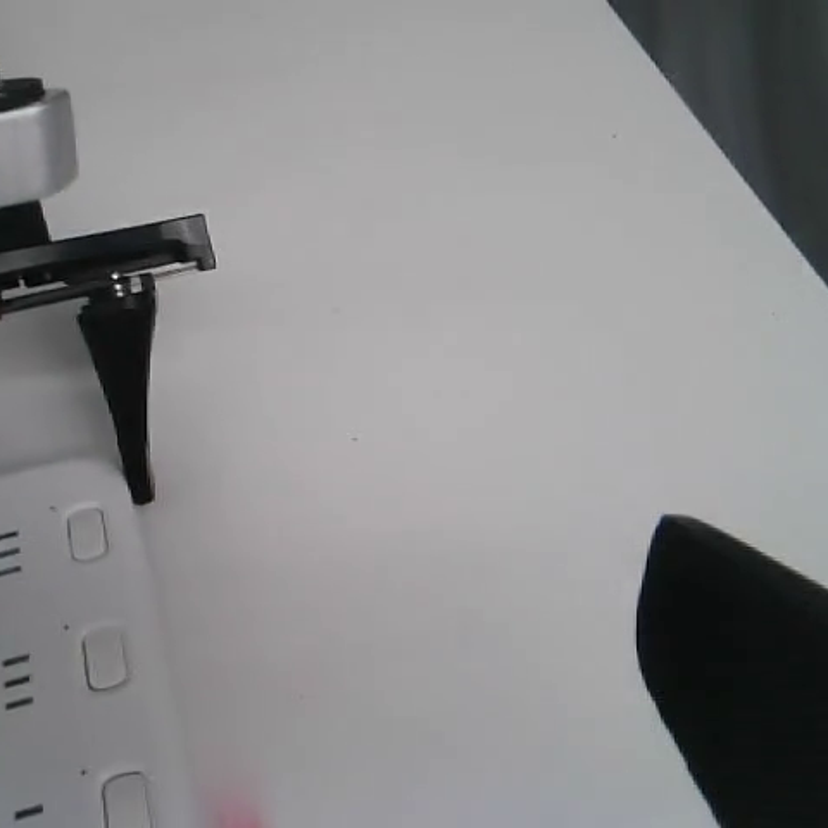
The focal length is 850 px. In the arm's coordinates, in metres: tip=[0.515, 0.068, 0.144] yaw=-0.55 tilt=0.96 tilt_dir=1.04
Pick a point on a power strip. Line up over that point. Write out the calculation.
Power strip: at (52, 728)
Where the gripper would land: (297, 811)
Offset right in the picture ≈ -0.070 m
Offset up in the picture ≈ 0.017 m
Picture right, in the arm's axes = (cos(yaw), sin(yaw)) = (cos(-0.55), sin(-0.55)) = (0.853, -0.523)
Picture up, in the arm's axes = (-sin(yaw), cos(yaw)) = (0.523, 0.853)
Move = offset right * picture right + offset up * picture up = -0.070 * (0.853, -0.523) + 0.017 * (0.523, 0.853) = (-0.051, 0.051) m
New position = tip + move = (0.515, 0.068) + (-0.051, 0.051) = (0.464, 0.119) m
Length of the move = sqrt((-0.051)^2 + 0.051^2) = 0.072 m
Lined up to begin with (within 0.02 m)? 0.072 >= 0.02, so no
